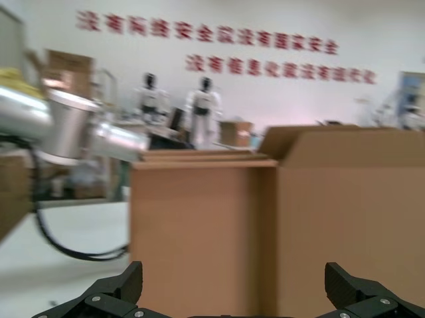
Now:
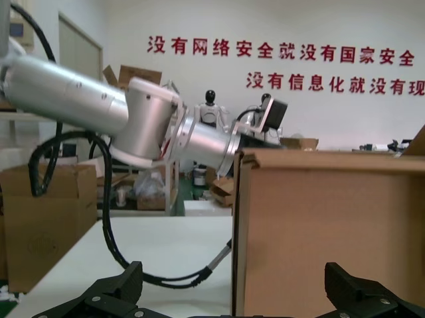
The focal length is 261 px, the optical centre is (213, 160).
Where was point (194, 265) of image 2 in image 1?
[122, 243]
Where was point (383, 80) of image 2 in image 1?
[312, 66]
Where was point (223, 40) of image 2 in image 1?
[162, 20]
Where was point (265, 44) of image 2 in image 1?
[204, 27]
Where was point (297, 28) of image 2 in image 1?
[234, 12]
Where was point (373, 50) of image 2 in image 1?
[303, 38]
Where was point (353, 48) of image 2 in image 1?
[286, 35]
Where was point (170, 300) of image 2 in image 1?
[99, 271]
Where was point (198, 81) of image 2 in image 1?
[138, 63]
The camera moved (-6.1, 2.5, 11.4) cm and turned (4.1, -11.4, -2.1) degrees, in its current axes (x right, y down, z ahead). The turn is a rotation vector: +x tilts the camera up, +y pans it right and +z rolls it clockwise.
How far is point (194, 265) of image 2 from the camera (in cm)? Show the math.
In image 1: (122, 243)
Lens distortion: small
Corrected for the turn = (122, 243) rotated by (-4.1, 11.4, 2.1) degrees = (172, 257)
Parallax in x = 172 - 194 = -22 px
Pixels from centre = 172 - 213 = -41 px
Depth = (focal length * move right - pixels from centre * move ahead) / parallax = (261 * (-6.1) - (-41) * 11.4) / (-22) = (-1592.1 - (-467.4)) / (-22) = -1124.7 / (-22) = 51.1 cm
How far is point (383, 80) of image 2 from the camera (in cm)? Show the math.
In image 1: (312, 66)
Lens distortion: small
Corrected for the turn = (312, 66) rotated by (-4.1, 11.4, 2.1) degrees = (377, 83)
Parallax in x = 377 - 383 = -6 px, too small to triangulate
Estimated depth ≈ 449.2 cm
